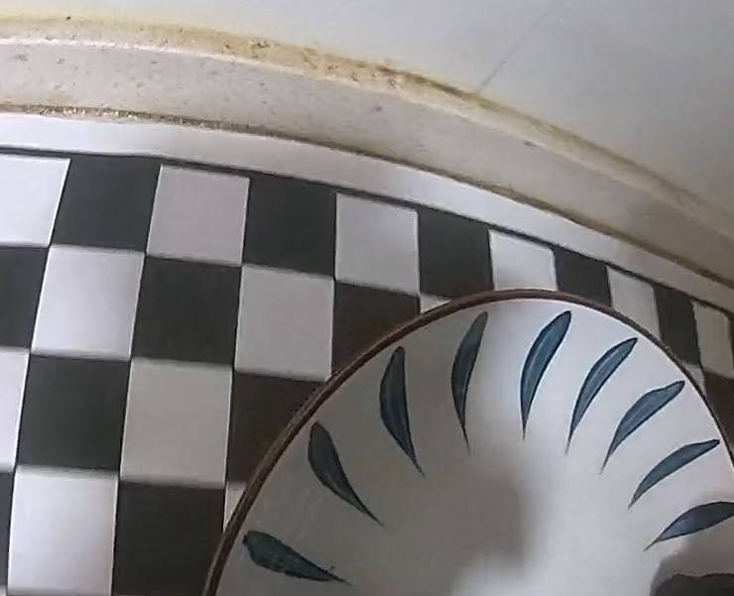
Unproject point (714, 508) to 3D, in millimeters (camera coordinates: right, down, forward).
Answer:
(130, 67, 187)

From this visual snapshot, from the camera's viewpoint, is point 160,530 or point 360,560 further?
point 160,530

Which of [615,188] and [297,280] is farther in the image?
[615,188]

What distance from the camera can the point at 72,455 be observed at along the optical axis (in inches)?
8.30

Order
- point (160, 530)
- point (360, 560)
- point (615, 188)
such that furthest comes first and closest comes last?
point (615, 188), point (160, 530), point (360, 560)

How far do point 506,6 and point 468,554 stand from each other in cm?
23.0

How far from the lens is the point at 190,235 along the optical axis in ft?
0.869

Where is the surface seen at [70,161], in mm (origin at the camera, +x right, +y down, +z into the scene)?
(-134, -71, 258)

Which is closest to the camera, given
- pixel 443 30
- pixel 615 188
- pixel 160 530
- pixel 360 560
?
pixel 360 560

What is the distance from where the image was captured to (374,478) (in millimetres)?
153

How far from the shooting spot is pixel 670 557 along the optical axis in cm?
18.7

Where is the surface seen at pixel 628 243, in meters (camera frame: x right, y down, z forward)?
(0.171, -0.044, 0.377)

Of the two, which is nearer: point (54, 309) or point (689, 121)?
point (54, 309)

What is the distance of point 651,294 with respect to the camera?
36.7cm

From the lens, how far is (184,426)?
0.232 metres

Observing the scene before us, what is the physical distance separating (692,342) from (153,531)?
0.348 m

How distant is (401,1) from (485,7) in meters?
0.037

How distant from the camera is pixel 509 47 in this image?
27.6 cm

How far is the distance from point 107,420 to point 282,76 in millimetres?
178

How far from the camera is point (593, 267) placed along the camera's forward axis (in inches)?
13.84

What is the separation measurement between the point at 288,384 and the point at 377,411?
10.7cm

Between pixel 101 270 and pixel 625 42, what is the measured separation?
0.864ft

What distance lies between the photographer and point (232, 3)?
254mm
